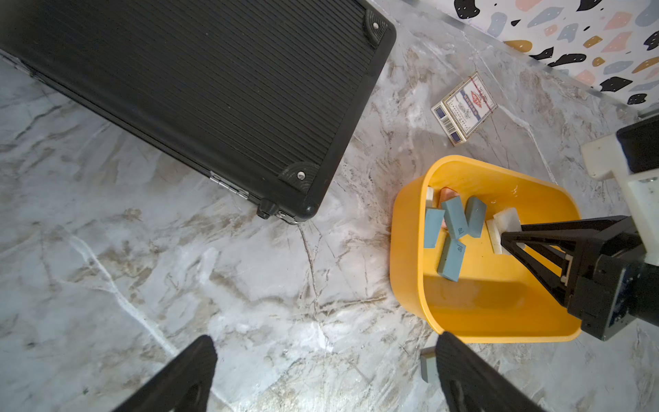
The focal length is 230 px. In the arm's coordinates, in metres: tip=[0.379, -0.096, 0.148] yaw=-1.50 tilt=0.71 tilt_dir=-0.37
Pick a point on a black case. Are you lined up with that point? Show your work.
Black case: pixel (241, 84)
Where the gripper would land if it went straight down: (278, 293)
Gap right in the picture ≈ -0.040 m
Gap up in the picture ≈ 0.152 m
Picture right, in the arm's axes = (cos(yaw), sin(yaw)) = (cos(-1.50), sin(-1.50)) = (0.071, -0.997)
Picture up, in the arm's axes = (-sin(yaw), cos(yaw)) = (0.997, 0.071)
Move = gap right · picture right + gap up · picture up = -0.040 · (0.071, -0.997) + 0.152 · (0.997, 0.071) = (0.149, 0.051) m
Goal = tip + move = (0.379, -0.096) + (0.149, 0.051) = (0.528, -0.045) m
Length of the move = √(0.149² + 0.051²) = 0.157 m
Lined up (within 0.02 m)? 0.157 ≥ 0.02, so no
